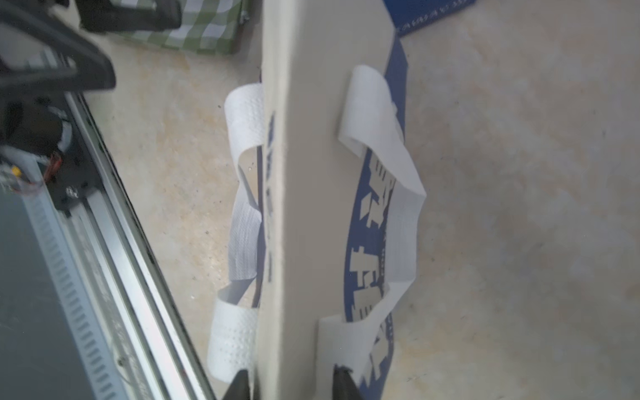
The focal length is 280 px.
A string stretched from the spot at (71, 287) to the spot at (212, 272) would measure 19.8 centimetres.
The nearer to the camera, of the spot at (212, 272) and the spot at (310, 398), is the spot at (310, 398).
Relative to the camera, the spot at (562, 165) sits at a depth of 30.7 centimetres.
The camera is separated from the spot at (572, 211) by 30.0 centimetres.
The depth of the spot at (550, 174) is 30.7 centimetres.
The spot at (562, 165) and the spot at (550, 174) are 1.3 centimetres apart.
